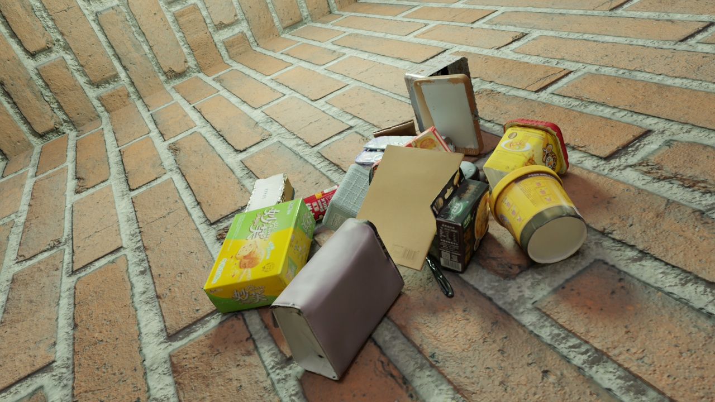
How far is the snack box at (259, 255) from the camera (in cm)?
95.8
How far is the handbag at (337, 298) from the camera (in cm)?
75.5
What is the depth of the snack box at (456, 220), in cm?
82.0
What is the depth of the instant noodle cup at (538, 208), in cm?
78.4
